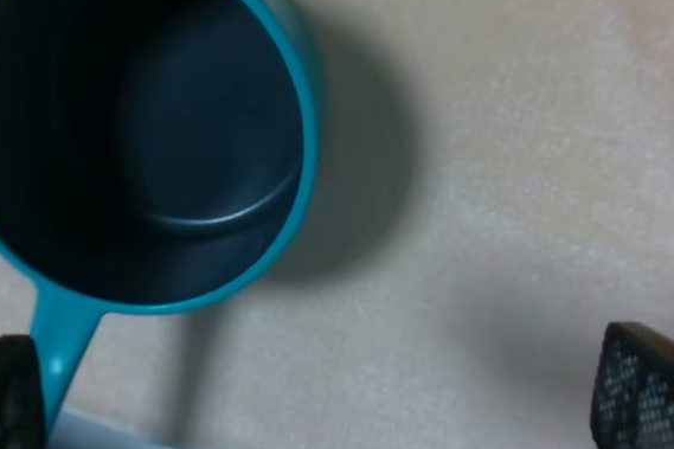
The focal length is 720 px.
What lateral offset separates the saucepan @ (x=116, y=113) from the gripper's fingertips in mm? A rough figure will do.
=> Should be 65 mm left.
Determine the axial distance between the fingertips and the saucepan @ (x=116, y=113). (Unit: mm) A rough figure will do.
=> Close to 163 mm.
